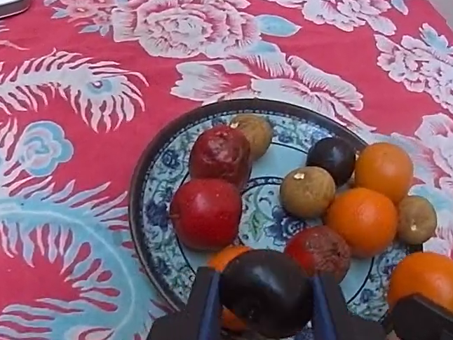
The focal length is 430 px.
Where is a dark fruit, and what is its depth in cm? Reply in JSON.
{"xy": [266, 288], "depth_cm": 11.2}
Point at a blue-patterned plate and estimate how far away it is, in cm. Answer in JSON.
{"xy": [168, 263], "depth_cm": 17.8}
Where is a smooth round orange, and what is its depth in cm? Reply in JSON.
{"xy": [433, 275], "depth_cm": 14.5}
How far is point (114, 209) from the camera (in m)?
0.19
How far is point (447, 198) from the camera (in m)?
0.26
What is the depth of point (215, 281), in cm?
11.3
